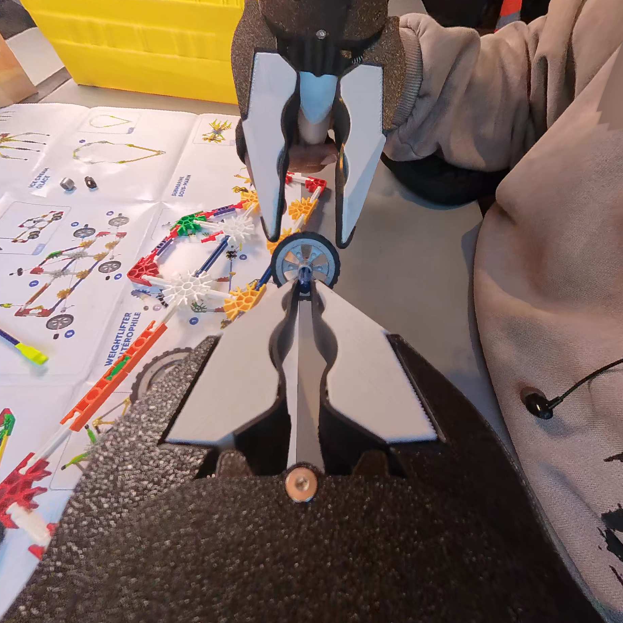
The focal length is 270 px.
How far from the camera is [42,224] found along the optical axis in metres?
0.256

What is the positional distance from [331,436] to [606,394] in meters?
0.162

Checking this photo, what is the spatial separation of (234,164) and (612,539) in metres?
0.419

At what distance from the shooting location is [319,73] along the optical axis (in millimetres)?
167

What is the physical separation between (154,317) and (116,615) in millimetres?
205

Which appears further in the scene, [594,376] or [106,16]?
[106,16]

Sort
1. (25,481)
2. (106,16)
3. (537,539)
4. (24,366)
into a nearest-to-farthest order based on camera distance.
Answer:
1. (537,539)
2. (25,481)
3. (24,366)
4. (106,16)

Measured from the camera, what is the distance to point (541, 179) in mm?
202

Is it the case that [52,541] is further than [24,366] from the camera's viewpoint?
No

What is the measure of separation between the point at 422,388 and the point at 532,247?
0.200 meters

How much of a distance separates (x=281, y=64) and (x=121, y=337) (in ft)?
0.679

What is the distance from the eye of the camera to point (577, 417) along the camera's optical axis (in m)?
0.152

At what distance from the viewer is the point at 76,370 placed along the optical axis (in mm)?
187

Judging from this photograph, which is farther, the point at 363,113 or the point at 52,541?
the point at 363,113

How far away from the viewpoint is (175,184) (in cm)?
29.8

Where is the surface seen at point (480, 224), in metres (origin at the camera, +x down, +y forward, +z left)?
(-0.094, 0.294, -0.182)

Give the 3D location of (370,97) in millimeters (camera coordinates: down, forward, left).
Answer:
(-119, 152, -33)

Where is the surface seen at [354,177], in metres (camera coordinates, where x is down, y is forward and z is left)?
(-0.073, 0.148, -0.024)

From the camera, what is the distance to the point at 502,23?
1.601 meters

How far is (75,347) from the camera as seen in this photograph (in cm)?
19.6

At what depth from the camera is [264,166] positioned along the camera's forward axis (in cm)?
14.6

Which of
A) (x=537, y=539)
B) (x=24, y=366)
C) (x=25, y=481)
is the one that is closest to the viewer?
(x=537, y=539)

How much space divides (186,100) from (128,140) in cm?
12.2
